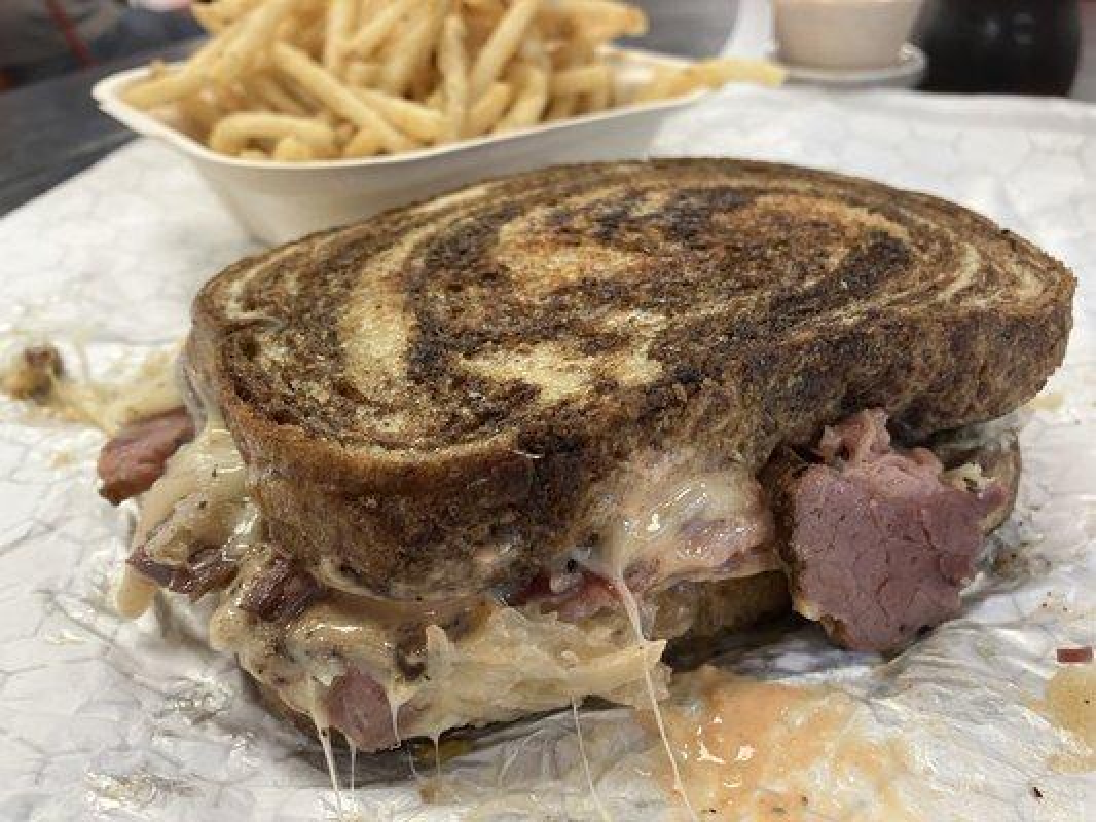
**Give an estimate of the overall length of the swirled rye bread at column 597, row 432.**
The estimate for the length of the swirled rye bread at column 597, row 432 is 15.5 cm.

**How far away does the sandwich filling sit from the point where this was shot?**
Measured from the camera, the sandwich filling is 26.8 cm away.

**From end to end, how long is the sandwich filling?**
Tip to tip, the sandwich filling measures about 14.3 cm.

